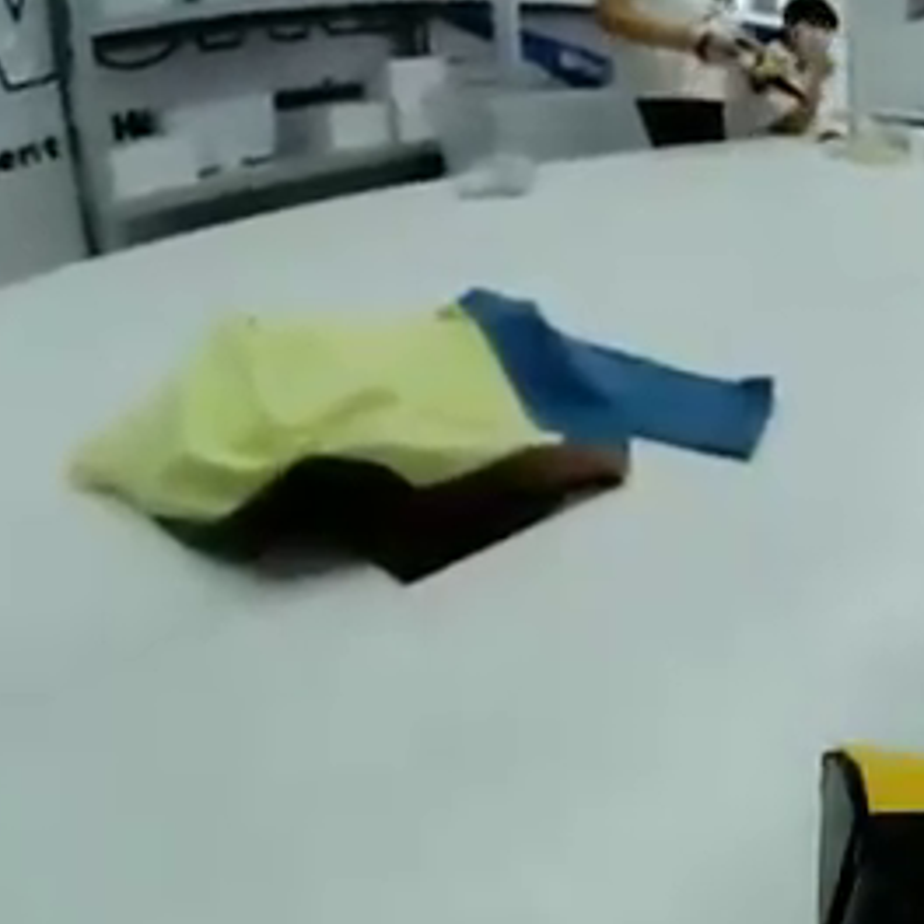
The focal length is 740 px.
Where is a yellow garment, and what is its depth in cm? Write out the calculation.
Position in the image: (411, 397)
Endpoints: (90, 441), (501, 374)
Apparent size = √((501 − 90)² + (441 − 374)²) = 416 px
True size ≈ 24.8 cm
Distance = focal length × true size / apparent size = 740 × 24.8 / 416 = 44.1 cm
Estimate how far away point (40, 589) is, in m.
0.318
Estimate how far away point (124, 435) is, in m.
0.389
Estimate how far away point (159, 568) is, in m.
0.328
